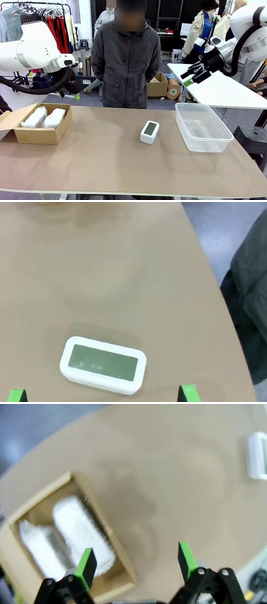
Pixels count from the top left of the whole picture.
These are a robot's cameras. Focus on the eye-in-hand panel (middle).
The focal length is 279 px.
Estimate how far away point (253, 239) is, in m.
0.591
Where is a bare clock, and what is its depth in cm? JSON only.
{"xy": [104, 365], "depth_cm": 44.3}
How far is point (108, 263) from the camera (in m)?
0.591
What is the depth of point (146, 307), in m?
0.540
